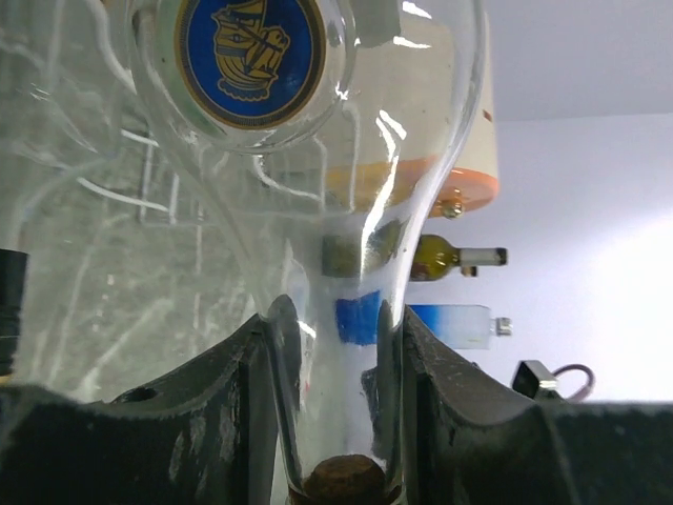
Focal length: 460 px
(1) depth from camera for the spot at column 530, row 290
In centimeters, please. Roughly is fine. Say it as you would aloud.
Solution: ninety-three centimetres
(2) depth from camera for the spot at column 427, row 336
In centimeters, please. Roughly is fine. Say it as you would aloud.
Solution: eleven centimetres
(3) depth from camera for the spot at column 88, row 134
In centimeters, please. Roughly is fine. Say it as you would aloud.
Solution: twenty-seven centimetres
